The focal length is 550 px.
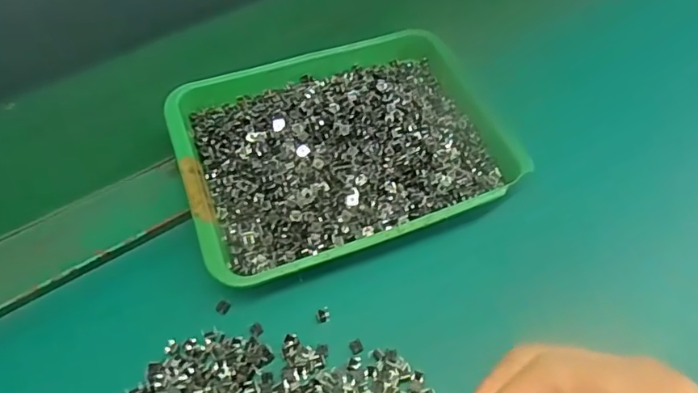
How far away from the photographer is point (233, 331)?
313 millimetres

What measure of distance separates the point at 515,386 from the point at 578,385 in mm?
21

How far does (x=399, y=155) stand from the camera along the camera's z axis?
1.199 ft

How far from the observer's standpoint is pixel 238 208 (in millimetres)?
349

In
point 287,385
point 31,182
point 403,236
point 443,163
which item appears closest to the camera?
point 287,385

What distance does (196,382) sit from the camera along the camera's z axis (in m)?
0.291

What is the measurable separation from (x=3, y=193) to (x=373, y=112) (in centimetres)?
28.9

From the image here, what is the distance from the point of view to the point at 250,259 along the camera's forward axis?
0.330m

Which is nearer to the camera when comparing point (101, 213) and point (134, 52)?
point (101, 213)

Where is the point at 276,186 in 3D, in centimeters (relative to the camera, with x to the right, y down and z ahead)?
(-4.6, -0.6, 34.7)

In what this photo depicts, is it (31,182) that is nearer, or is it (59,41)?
(31,182)

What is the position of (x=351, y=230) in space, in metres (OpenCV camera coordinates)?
(0.001, 0.021, 0.337)

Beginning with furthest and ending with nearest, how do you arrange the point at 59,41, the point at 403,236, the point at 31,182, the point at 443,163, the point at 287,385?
the point at 59,41 > the point at 31,182 > the point at 443,163 > the point at 403,236 > the point at 287,385

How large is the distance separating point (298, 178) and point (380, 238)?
0.220ft

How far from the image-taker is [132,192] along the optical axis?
0.378 m

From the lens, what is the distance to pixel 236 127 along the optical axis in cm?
37.8

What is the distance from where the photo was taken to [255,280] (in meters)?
0.308

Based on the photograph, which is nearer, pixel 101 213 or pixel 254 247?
pixel 254 247

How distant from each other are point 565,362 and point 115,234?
0.301 metres

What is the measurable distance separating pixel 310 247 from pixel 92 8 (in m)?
0.349

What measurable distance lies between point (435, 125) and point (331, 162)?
8.0 cm

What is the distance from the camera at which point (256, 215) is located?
0.345 m

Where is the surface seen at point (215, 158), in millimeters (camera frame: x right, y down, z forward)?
(-90, -25, 369)
